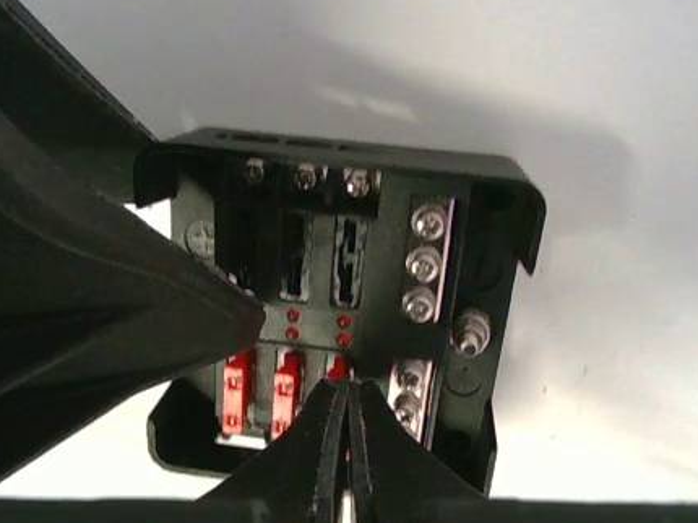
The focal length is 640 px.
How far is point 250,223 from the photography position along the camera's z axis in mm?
153

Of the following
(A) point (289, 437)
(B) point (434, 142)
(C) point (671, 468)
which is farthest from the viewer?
(C) point (671, 468)

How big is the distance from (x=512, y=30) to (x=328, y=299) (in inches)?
3.03

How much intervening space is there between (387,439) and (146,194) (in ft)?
0.276

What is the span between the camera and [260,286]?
0.516ft

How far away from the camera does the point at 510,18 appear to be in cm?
15.3

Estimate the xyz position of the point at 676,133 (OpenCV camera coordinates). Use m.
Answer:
(0.080, -0.031, 0.156)

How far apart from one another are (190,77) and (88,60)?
27mm

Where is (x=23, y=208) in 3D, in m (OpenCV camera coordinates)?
(-0.037, -0.006, 0.074)

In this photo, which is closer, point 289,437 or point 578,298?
point 289,437

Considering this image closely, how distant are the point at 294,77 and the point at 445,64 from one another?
0.038m

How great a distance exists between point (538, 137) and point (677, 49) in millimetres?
36

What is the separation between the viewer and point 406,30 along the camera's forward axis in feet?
0.515

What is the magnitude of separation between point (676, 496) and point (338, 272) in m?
0.134

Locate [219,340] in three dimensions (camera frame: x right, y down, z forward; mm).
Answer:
(-27, 17, 133)

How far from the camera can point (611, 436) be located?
0.189 m

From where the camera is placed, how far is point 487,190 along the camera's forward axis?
0.153 metres

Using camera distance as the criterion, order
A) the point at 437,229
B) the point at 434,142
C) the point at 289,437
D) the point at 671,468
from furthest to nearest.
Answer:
the point at 671,468, the point at 434,142, the point at 437,229, the point at 289,437

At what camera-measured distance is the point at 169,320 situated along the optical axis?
0.118 m

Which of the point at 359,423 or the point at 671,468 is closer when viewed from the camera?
the point at 359,423

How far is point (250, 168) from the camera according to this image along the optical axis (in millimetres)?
153

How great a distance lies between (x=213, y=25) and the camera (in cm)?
16.3

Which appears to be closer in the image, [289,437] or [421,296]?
[289,437]
